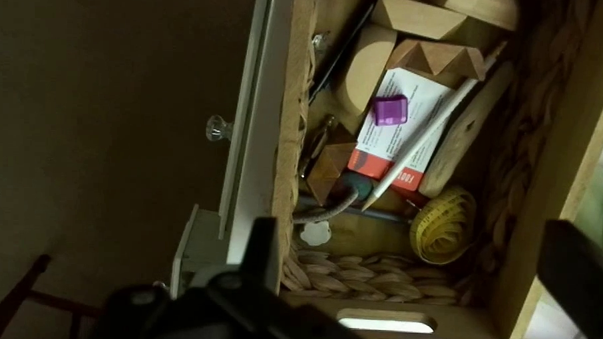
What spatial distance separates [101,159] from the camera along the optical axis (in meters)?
1.399

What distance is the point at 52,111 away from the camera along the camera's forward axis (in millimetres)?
1344

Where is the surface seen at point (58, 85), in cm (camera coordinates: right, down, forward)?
(-64.2, -22.2, 131.8)

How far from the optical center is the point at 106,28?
1.264 metres

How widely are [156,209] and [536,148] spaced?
127.3 centimetres

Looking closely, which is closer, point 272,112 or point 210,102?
point 272,112

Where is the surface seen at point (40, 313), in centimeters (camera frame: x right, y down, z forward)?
(-81.1, 44.9, 152.8)

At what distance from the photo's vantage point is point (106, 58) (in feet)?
4.235

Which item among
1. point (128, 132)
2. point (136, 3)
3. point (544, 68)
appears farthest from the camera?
point (128, 132)

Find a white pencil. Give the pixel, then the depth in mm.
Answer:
(418, 143), 396 mm

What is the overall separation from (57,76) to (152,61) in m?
0.253

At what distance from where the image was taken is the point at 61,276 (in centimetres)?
154.7

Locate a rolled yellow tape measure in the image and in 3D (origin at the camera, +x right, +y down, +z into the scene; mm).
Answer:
[440, 229], at (120, 52, 416)

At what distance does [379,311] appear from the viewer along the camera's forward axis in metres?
0.365

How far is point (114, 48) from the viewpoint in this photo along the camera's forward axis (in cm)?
128.2

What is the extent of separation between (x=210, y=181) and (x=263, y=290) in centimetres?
133.4

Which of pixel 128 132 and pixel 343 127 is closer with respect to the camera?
pixel 343 127

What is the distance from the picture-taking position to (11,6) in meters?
1.245

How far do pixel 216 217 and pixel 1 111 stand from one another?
0.980 meters
